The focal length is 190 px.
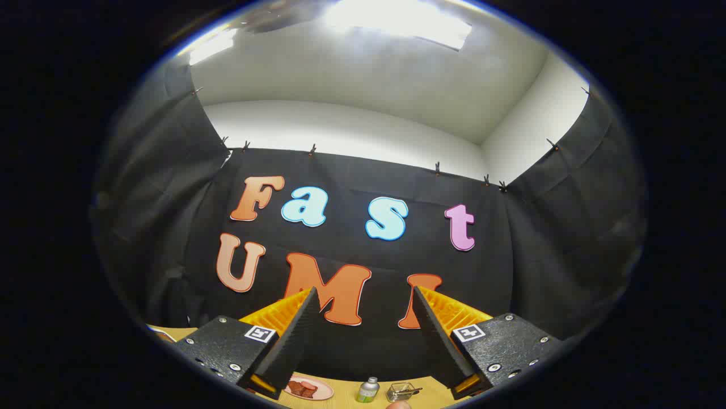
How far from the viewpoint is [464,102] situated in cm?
155.5

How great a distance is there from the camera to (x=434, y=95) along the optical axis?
157.8 cm

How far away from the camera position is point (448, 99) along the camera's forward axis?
1584mm

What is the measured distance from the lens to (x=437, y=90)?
1507 mm

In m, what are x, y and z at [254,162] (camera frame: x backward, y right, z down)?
(-1.095, -0.797, -0.397)

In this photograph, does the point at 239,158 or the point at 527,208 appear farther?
the point at 239,158

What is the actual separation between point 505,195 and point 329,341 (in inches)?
61.98

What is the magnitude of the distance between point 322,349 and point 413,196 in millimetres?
978

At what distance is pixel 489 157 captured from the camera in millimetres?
1896

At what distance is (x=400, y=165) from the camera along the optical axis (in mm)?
1148

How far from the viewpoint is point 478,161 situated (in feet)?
6.262

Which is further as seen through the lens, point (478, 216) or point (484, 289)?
point (478, 216)

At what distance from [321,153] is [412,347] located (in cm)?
134.3

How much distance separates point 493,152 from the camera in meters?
1.805

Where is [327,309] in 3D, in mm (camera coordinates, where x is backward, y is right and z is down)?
(-639, -163, 447)

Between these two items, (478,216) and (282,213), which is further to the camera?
(478,216)

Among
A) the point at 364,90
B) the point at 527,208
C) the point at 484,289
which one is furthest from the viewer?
the point at 364,90

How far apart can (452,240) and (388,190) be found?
1.511 ft

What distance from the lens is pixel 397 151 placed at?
1696 mm

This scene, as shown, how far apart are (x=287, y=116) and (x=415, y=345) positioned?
2490 millimetres

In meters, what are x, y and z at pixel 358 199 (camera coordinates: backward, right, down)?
(-0.942, -0.048, -0.072)

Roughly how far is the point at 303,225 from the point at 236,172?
29.08 inches

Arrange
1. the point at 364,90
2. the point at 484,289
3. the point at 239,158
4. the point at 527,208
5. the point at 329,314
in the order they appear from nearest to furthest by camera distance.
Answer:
the point at 329,314 → the point at 484,289 → the point at 527,208 → the point at 239,158 → the point at 364,90
